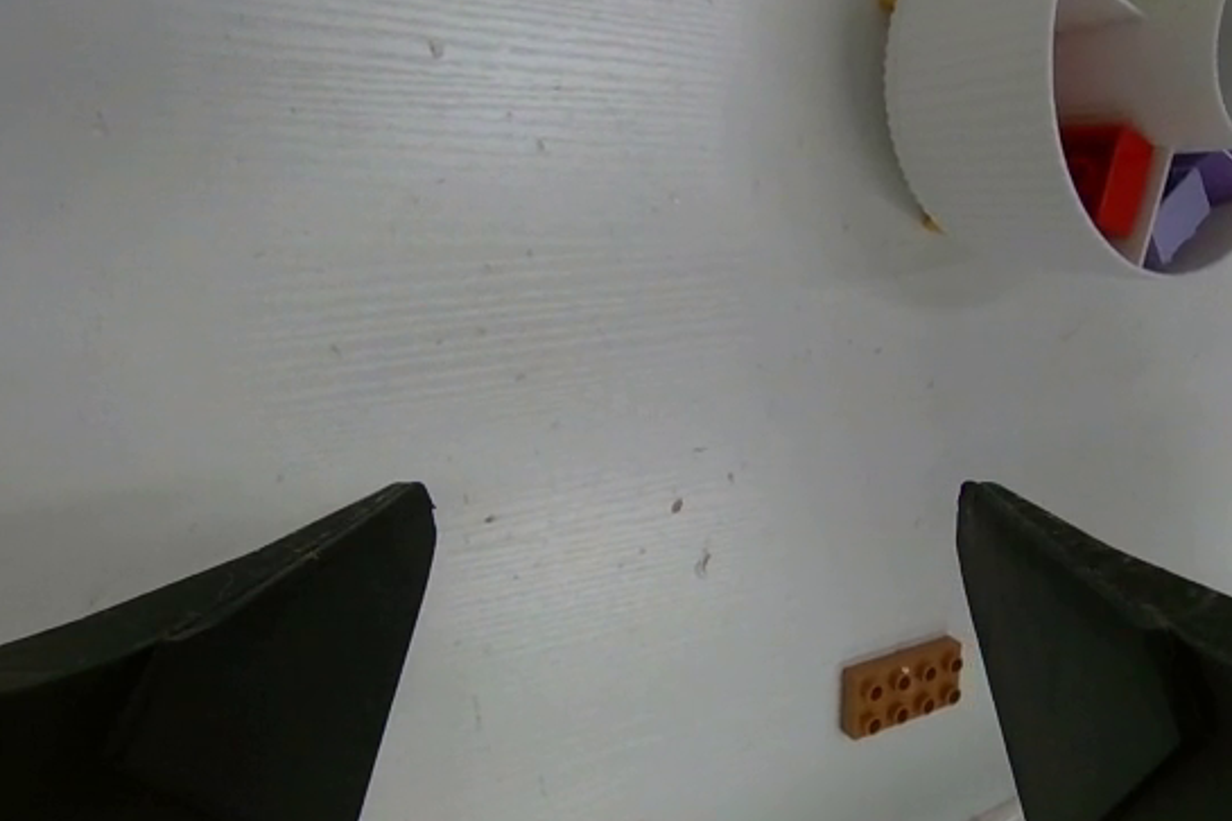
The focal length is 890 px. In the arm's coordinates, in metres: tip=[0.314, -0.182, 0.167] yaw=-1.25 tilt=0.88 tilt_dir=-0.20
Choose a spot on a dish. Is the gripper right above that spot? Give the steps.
Dish: at (966, 75)
Going straight down, the gripper lands at: (457, 393)
Gap right in the image ≈ 0.151 m
Gap up in the image ≈ 0.098 m
Image right, in the arm's axes = (cos(yaw), sin(yaw)) = (cos(-1.25), sin(-1.25)) = (0.315, -0.949)
Image up, in the arm's axes = (-sin(yaw), cos(yaw)) = (0.949, 0.315)
Move = gap right × image right + gap up × image up = 0.151 × (0.315, -0.949) + 0.098 × (0.949, 0.315) = (0.141, -0.112) m
Goal = tip + move = (0.314, -0.182) + (0.141, -0.112) = (0.455, -0.294) m
Distance to move = √(0.141² + (-0.112)²) = 0.180 m
Lined up (within 0.02 m)? 0.180 ≥ 0.02, so no
